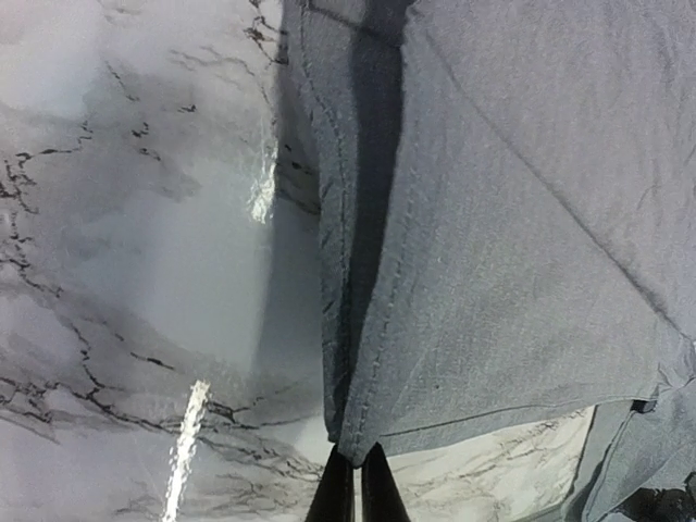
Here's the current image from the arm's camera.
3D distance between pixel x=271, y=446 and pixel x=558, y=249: 0.145 m
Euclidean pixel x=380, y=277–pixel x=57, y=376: 0.109 m
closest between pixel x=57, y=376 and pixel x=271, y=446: pixel x=57, y=376
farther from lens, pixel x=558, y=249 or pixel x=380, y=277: pixel x=558, y=249
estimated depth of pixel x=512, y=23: 0.108 m
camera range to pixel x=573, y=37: 0.124 m
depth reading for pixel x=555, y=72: 0.123 m
